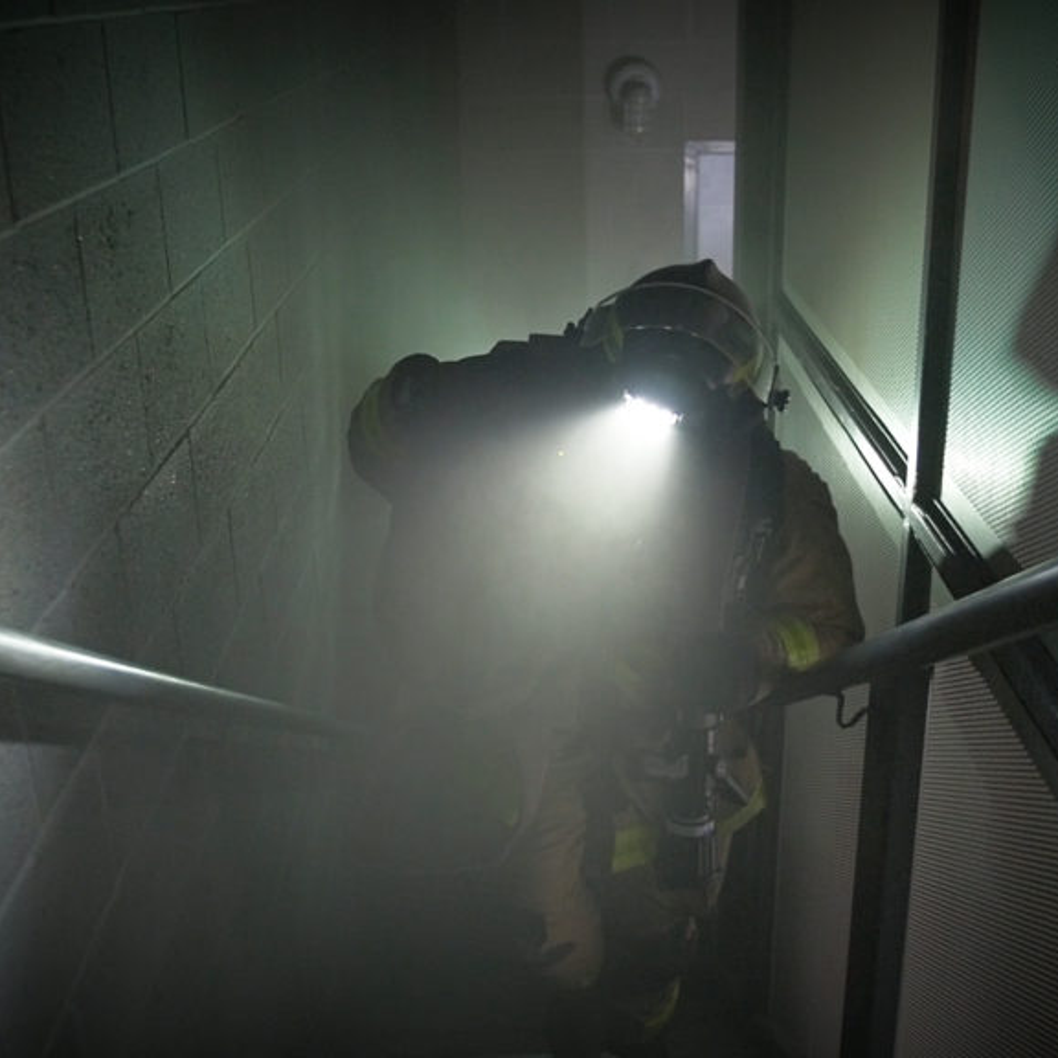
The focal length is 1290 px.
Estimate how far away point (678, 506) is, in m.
1.982
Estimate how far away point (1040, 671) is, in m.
1.269
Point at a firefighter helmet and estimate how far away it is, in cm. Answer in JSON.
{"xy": [680, 333], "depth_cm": 189.1}
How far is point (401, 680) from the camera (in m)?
2.180
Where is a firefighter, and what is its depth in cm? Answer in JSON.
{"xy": [596, 627], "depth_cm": 215.7}
